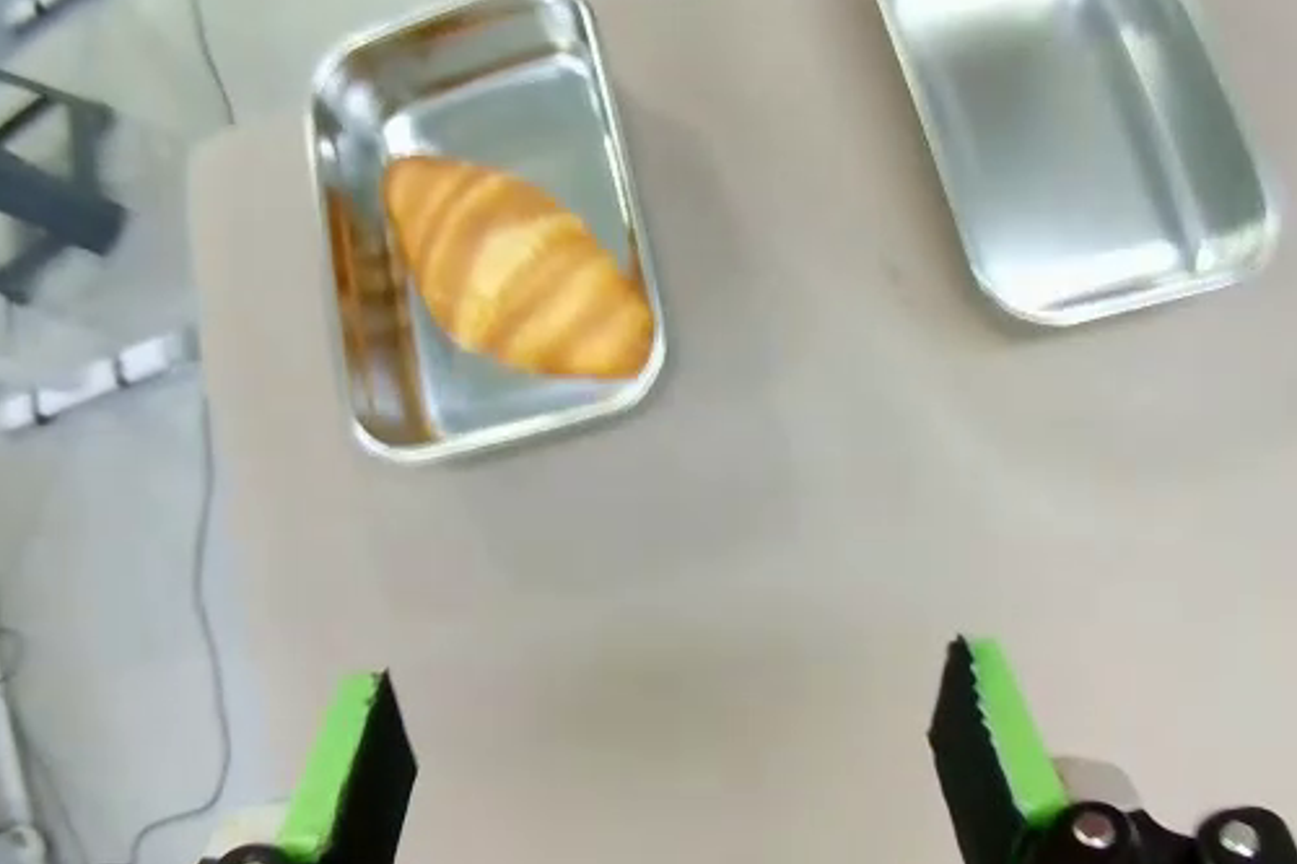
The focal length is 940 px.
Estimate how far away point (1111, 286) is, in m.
0.332
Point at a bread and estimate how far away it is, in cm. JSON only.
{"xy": [522, 265], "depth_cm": 34.9}
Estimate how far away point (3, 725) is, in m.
1.466
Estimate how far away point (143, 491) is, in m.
1.456
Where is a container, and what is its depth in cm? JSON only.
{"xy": [543, 94], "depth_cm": 39.7}
